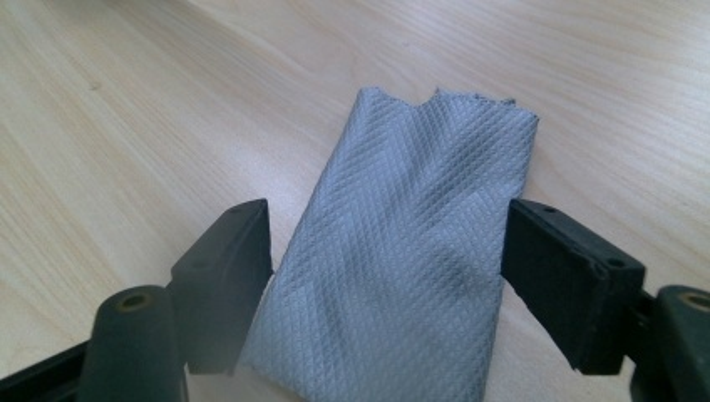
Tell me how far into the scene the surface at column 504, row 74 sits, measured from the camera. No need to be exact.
about 18 cm

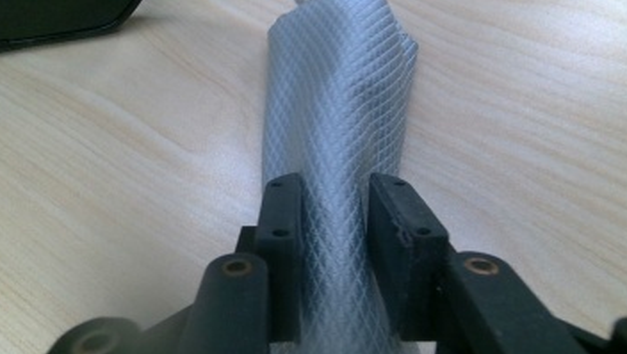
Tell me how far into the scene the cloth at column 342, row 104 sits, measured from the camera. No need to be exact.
about 10 cm

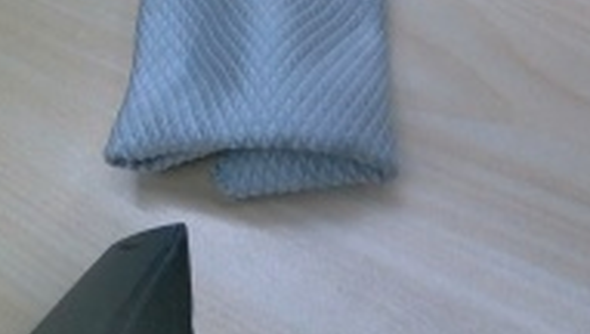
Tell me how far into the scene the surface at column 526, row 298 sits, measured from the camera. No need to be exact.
about 14 cm

